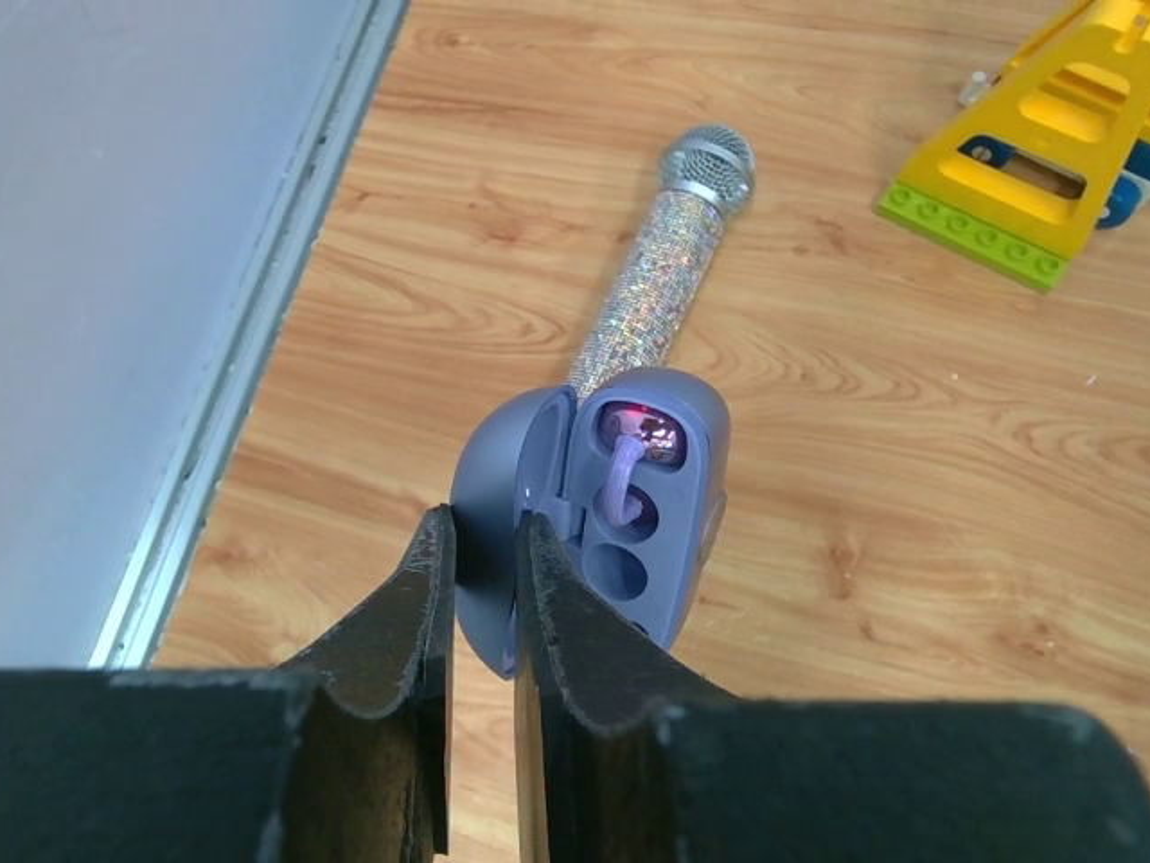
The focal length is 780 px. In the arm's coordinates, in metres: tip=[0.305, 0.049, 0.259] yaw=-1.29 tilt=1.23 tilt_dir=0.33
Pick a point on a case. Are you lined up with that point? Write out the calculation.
Case: at (656, 522)
Going straight down, the gripper lands at: (560, 641)
Gap right in the picture ≈ 0.032 m
Gap up in the picture ≈ 0.001 m
Picture right, in the arm's axes = (cos(yaw), sin(yaw)) = (cos(-1.29), sin(-1.29)) = (0.277, -0.961)
Picture up, in the arm's axes = (-sin(yaw), cos(yaw)) = (0.961, 0.277)
Move = gap right · picture right + gap up · picture up = 0.032 · (0.277, -0.961) + 0.001 · (0.961, 0.277) = (0.010, -0.030) m
Goal = tip + move = (0.305, 0.049) + (0.010, -0.030) = (0.315, 0.019) m
Length of the move = √(0.010² + (-0.030)²) = 0.032 m
Lined up (within 0.02 m)? 0.032 ≥ 0.02, so no
